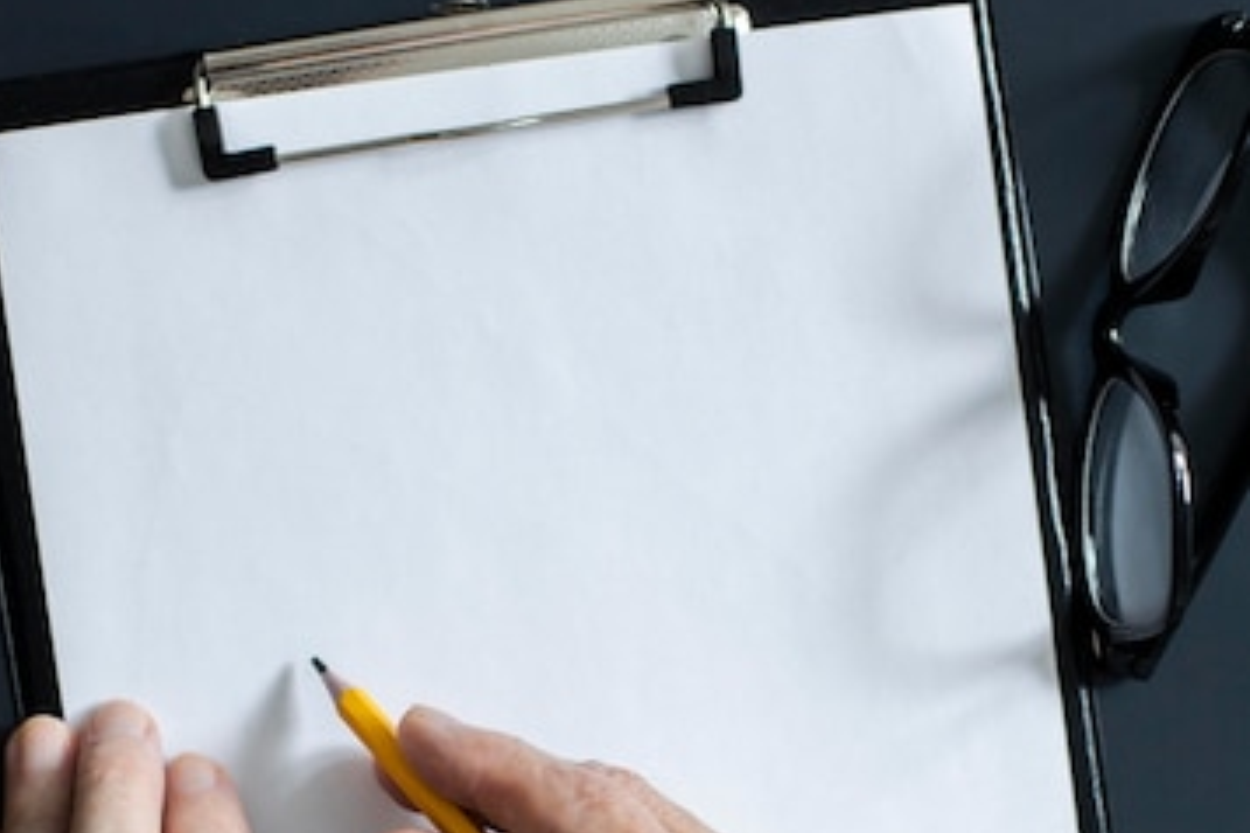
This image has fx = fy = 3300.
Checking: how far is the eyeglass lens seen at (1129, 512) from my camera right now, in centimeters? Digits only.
71.5
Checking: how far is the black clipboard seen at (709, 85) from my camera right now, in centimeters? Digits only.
69.6
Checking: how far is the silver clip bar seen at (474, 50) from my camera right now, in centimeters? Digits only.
69.5
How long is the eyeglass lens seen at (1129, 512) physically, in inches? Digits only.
2.2
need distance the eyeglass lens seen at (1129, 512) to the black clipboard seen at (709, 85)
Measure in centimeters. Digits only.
12.9
